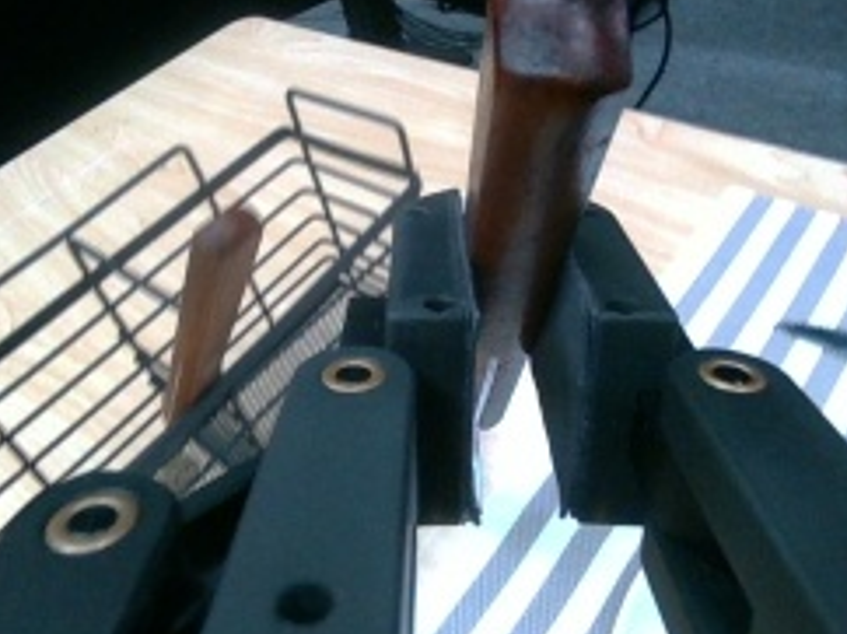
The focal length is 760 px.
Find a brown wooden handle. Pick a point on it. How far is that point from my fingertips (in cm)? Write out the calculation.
Where the fingertips would meet: at (482, 268), depth ~ 11.2 cm
Brown wooden handle: at (225, 243), depth ~ 17.7 cm
Ahead = object depth - fingertip depth = 17.7 - 11.2 = 6.5 cm
Right of the fingertips ~ -5.4 cm
Down from the fingertips ~ -0.2 cm
Total distance = sqrt(ahead**2 + right**2 + down**2) = sqrt(6.5**2 + (-5.4)**2 + (-0.2)**2) = 8.5 cm
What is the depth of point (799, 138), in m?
1.386
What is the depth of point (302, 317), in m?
0.245
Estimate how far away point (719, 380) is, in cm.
7.1
